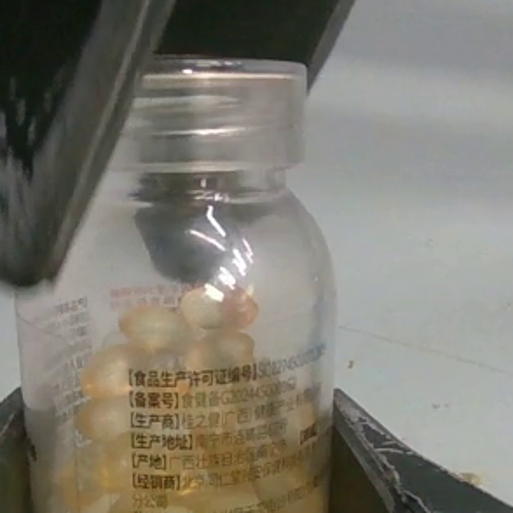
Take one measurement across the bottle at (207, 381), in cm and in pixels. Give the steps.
Actual span ≈ 4.7 cm
Edge pixels: (23, 381), (330, 381)
Span in pixels = 330 − 23 = 307 px
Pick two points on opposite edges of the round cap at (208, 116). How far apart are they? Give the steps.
Actual span ≈ 1.4 cm
Edge pixels: (207, 169), (211, 59)
Span in pixels = √((211 − 207)² + (169 − 59)²) = 110 px
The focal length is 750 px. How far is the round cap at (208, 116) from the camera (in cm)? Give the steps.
Depth = focal length × actual span ÷ span in pixels = 750 × 1.4 ÷ 110 = 9.5 cm
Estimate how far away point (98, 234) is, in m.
0.103
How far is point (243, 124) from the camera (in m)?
0.099
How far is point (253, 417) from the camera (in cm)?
10.4
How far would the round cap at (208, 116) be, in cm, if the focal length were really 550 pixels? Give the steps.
Depth = focal length × actual span ÷ span in pixels = 550 × 1.4 ÷ 110 = 7.0 cm
